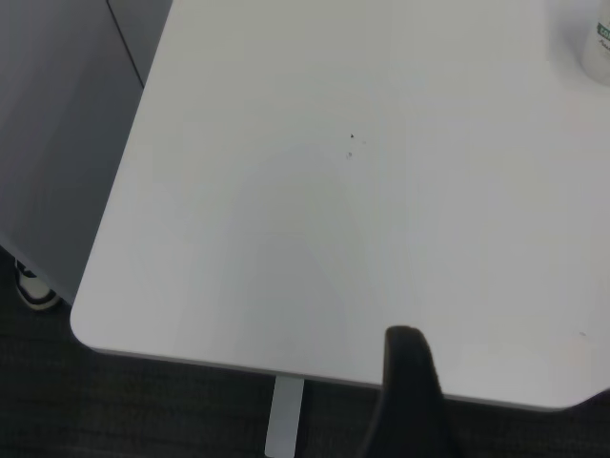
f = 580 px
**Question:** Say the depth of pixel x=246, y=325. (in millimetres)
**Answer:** 485

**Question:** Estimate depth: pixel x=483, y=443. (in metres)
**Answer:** 1.234

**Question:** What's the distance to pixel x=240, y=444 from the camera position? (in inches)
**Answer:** 50.0

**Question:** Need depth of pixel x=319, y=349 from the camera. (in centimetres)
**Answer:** 47.3

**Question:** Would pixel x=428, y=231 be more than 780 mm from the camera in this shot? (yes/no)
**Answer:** No.

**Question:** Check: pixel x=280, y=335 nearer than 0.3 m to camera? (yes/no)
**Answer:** No.

